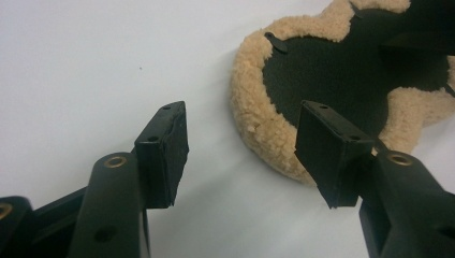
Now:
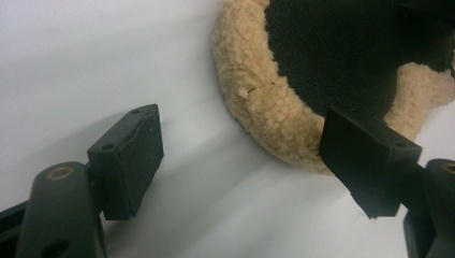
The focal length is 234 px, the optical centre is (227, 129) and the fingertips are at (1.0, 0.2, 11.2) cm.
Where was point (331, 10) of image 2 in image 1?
[317, 59]
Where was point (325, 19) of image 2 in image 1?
[313, 67]
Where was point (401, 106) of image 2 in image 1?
[393, 124]
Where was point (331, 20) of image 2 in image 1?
[318, 67]
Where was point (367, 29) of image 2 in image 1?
[352, 67]
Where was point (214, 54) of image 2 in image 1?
[230, 105]
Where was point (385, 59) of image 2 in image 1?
[374, 88]
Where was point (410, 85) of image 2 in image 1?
[399, 106]
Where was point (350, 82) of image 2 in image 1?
[341, 110]
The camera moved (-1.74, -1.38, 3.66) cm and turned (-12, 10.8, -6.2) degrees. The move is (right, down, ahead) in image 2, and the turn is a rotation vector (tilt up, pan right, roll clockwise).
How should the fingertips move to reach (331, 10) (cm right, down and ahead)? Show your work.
Match in image 1: (317, 59)
Lens distortion: small
With the camera's turn undone = (317, 59) rotated by (12, -10.8, 6.2) degrees = (284, 16)
Shift in x = 284 - 331 = -47 px
Pixels from centre = 284 - 227 = 57 px
Depth = (focal length * move right - pixels from centre * move ahead) / shift = (234 * (-1.74) - 57 * 3.66) / (-47) = (-407.16 - 208.62) / (-47) = -615.78 / (-47) = 13.1 cm
Right of the camera = (x - centre x) * depth / focal length = (331 - 227) * 13.1 / 234 = 5.8 cm
Down from the camera = (y - centre y) * depth / focal length = (10 - 129) * 13.1 / 234 = -6.7 cm
From the fingertips = (right, down, depth) - fingertips = (5.8, -6.7, 13.1) - (1.0, 0.2, 11.2) = (4.8, -6.9, 1.9) cm
Between the fingers? no
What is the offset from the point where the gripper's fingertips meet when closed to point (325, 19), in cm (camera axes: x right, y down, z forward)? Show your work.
Match in image 1: (313, 67)
Lens distortion: small
With the camera's turn undone = (313, 67) rotated by (12, -10.8, 6.2) degrees = (279, 24)
Shift in x = 279 - 325 = -46 px
Pixels from centre = 279 - 227 = 52 px
Depth = (focal length * move right - pixels from centre * move ahead) / shift = (234 * (-1.74) - 52 * 3.66) / (-46) = (-407.16 - 190.32) / (-46) = -597.48 / (-46) = 13.0 cm
Right of the camera = (x - centre x) * depth / focal length = (325 - 227) * 13.0 / 234 = 5.4 cm
Down from the camera = (y - centre y) * depth / focal length = (19 - 129) * 13.0 / 234 = -6.1 cm
From the fingertips = (right, down, depth) - fingertips = (5.4, -6.1, 13.0) - (1.0, 0.2, 11.2) = (4.4, -6.3, 1.8) cm
Between the fingers? no
